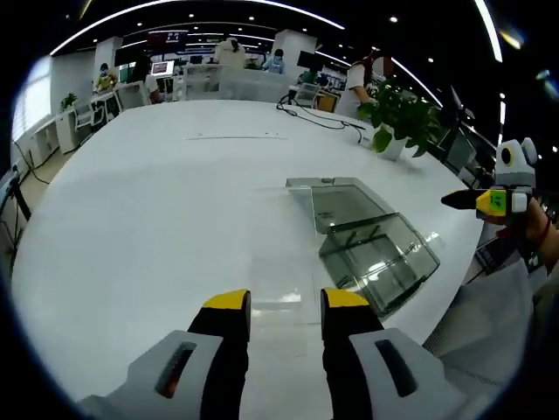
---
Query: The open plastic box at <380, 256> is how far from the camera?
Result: Approximately 0.248 metres
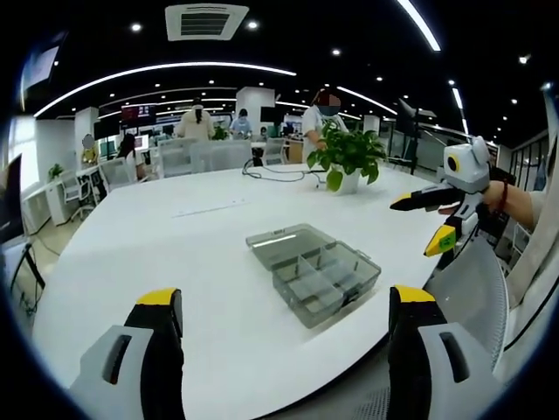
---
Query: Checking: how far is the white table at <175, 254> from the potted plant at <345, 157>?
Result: Approximately 0.697 metres
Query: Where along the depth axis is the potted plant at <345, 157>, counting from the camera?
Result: Approximately 0.719 metres
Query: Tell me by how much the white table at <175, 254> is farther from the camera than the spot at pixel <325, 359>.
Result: Approximately 0.176 metres
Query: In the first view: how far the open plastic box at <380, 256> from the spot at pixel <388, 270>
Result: Approximately 0.028 metres
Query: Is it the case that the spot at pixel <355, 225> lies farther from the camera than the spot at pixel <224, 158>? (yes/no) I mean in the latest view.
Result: No
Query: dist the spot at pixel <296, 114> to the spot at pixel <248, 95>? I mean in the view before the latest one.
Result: Approximately 0.354 metres
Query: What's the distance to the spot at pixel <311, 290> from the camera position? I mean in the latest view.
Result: Approximately 0.298 metres
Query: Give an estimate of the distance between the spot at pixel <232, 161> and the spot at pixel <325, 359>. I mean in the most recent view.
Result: Approximately 1.226 metres
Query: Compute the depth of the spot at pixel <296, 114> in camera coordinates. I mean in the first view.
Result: Approximately 0.825 metres
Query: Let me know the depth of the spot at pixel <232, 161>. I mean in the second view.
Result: Approximately 1.208 metres
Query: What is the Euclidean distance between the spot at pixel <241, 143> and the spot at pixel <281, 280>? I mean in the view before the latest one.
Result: Approximately 0.365 metres
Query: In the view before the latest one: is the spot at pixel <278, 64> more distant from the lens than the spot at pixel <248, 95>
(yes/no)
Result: Yes
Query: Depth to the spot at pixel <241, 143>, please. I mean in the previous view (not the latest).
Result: Approximately 0.440 metres
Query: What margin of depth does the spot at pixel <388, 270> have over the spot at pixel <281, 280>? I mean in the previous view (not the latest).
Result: Approximately 0.035 metres
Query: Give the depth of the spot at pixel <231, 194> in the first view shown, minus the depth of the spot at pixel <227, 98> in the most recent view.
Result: -5.024 metres
